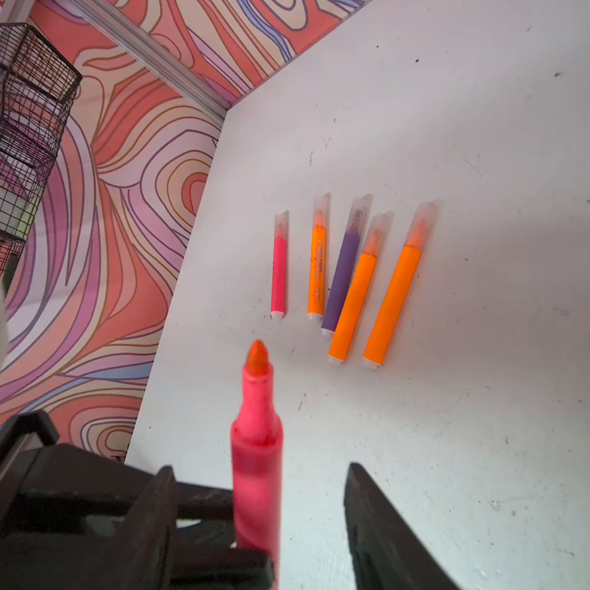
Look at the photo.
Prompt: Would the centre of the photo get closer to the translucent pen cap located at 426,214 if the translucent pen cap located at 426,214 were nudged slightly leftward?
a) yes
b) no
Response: a

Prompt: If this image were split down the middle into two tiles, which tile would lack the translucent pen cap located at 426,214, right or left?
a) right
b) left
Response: b

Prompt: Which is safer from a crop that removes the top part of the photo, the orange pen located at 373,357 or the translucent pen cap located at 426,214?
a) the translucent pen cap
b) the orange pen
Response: b

